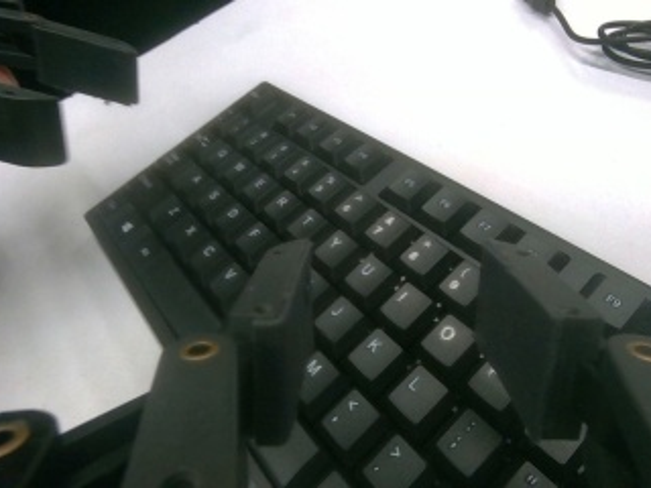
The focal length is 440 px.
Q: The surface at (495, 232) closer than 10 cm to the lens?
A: No
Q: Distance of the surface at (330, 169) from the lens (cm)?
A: Depth: 20.1 cm.
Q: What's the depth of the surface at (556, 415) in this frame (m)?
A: Around 0.070 m.
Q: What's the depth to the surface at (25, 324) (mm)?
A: Approximately 228 mm.
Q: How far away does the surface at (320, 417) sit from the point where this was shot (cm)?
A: 13.6 cm from the camera.
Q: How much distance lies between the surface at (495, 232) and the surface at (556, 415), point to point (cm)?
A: 9.0 cm
